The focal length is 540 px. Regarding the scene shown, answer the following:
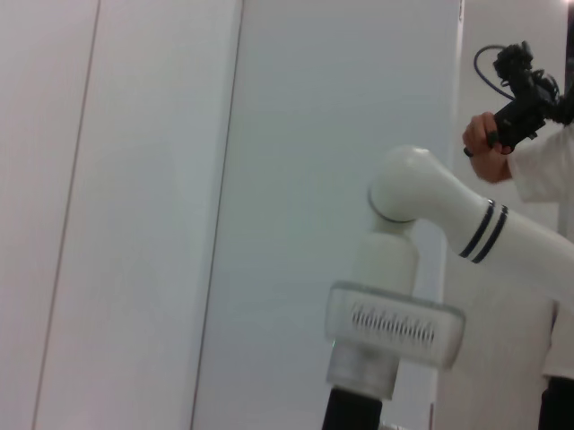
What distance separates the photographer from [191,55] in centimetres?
81.7

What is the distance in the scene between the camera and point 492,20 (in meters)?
1.739

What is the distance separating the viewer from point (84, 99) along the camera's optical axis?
0.604 metres

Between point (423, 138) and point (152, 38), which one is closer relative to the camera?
point (152, 38)

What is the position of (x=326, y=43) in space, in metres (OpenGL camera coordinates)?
(0.076, 0.287, -0.904)

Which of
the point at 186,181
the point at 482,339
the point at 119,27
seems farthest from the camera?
the point at 482,339

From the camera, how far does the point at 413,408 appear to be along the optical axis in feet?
2.765

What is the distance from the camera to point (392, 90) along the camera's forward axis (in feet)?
2.854

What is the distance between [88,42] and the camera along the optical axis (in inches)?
23.73

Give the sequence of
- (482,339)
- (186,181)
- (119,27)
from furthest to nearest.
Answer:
1. (482,339)
2. (186,181)
3. (119,27)

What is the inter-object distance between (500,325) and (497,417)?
10.75 inches

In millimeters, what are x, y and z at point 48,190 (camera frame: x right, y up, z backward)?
(-237, 28, -564)

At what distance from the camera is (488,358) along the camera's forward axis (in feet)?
5.471

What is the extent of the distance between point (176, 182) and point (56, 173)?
245 mm

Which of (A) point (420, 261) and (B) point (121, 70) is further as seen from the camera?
(A) point (420, 261)

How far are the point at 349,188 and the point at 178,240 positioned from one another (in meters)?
0.283

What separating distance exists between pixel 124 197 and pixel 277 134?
323mm

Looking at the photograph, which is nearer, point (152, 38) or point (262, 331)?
point (152, 38)

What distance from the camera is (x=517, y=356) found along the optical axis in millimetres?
1653

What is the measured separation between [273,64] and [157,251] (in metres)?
0.381

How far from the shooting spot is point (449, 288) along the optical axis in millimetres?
1706

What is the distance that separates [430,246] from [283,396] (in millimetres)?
336

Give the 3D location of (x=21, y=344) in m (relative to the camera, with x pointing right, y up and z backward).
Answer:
(-0.257, -0.126, -0.546)
